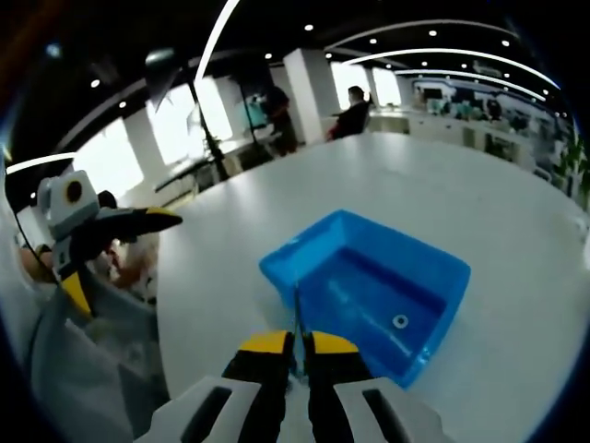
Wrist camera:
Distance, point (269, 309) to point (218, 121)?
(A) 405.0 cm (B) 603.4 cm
A
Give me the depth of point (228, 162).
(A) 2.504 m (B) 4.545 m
A
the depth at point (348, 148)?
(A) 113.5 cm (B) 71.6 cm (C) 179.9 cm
B
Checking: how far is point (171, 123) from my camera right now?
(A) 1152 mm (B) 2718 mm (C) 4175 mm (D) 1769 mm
B
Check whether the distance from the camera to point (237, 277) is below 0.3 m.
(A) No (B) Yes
B
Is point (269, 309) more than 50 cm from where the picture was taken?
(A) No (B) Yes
A
